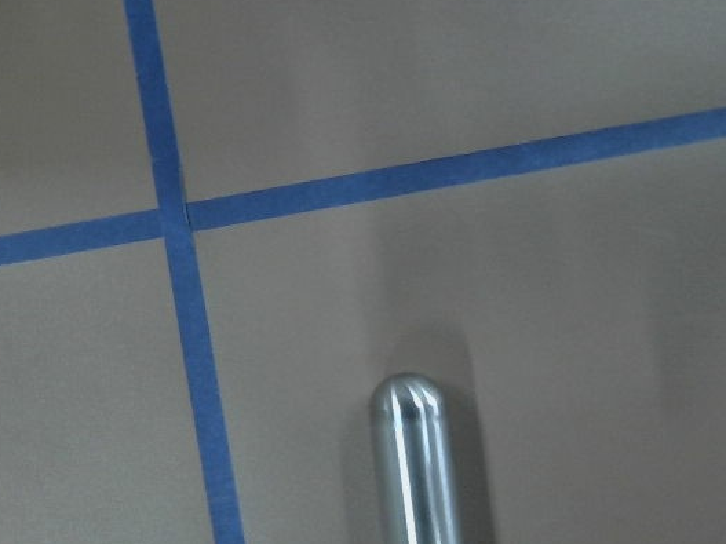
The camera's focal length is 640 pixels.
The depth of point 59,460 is 211 mm.
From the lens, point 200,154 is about 211 mm away.
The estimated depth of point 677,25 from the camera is 207 mm.
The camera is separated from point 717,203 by 207 mm.
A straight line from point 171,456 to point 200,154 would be 100 mm long.
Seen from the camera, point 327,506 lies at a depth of 209 mm.
